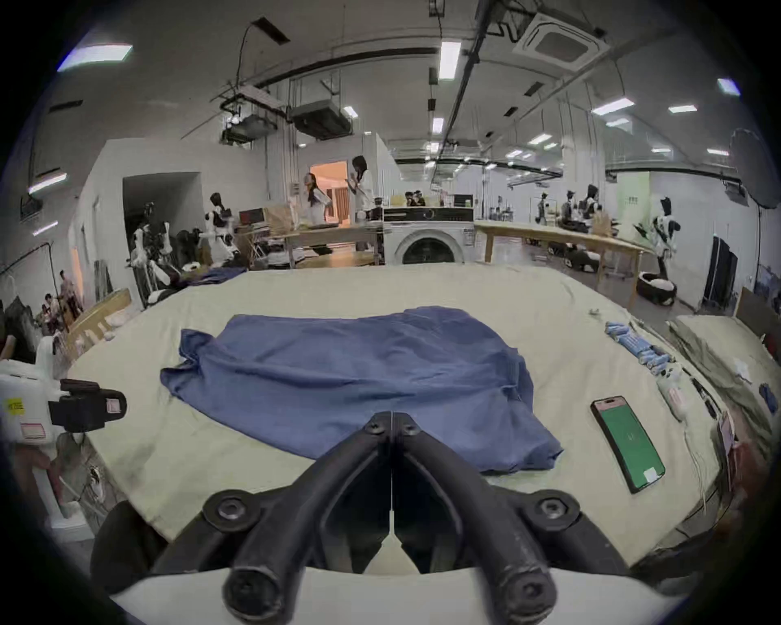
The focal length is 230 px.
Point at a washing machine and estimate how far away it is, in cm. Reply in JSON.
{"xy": [416, 233], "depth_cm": 138.6}
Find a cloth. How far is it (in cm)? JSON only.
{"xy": [297, 385], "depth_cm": 31.7}
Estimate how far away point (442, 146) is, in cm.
634.4
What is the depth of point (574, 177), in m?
3.944
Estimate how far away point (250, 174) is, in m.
4.499
